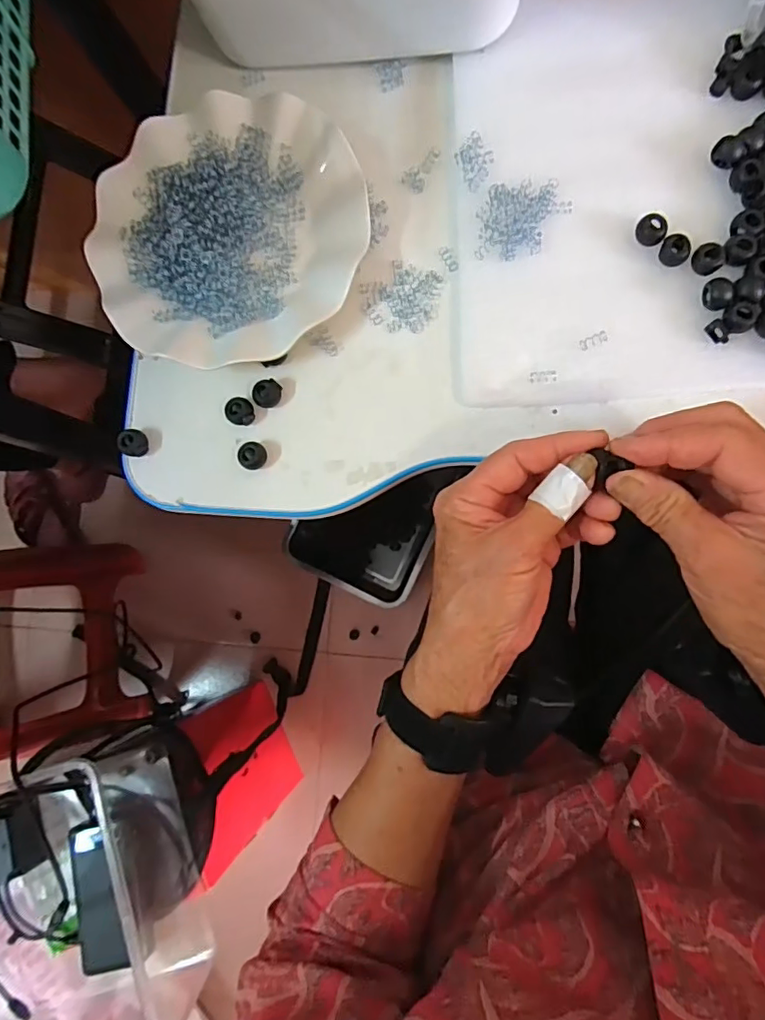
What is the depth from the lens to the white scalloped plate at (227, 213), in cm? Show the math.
Edges: (85, 240), (370, 240)
True size across the view ≈ 18.9 cm
Apparent size = 370 − 85 = 285 px
Focal length ≈ 530 px
Depth = focal length × true size / apparent size = 530 × 18.9 / 285 = 35.1 cm
